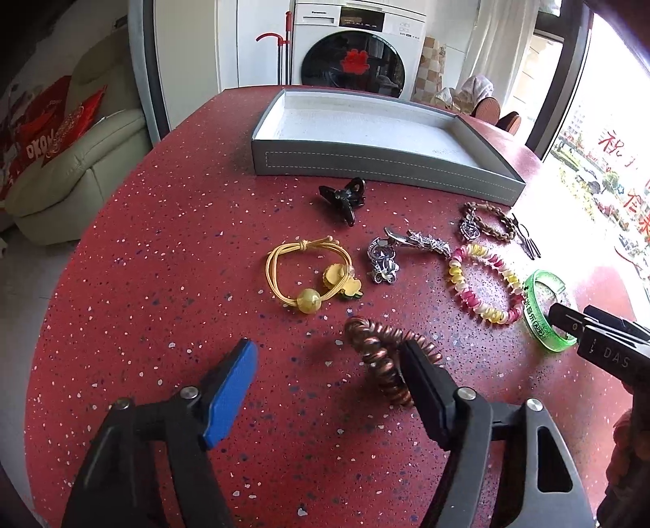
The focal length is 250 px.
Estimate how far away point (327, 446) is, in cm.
10.0
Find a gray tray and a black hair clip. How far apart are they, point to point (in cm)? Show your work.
Gray tray: at (310, 133), depth: about 26.6 cm
Black hair clip: at (348, 198), depth: about 17.9 cm
Difference across the image: about 12.2 cm
Depth difference = 26.6 - 17.9 = 8.7 cm
Distance = sqrt(difference across the image^2 + depth difference^2) = sqrt(12.2^2 + 8.7^2) = 15.0 cm
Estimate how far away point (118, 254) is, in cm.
15.4
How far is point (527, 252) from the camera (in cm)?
19.1
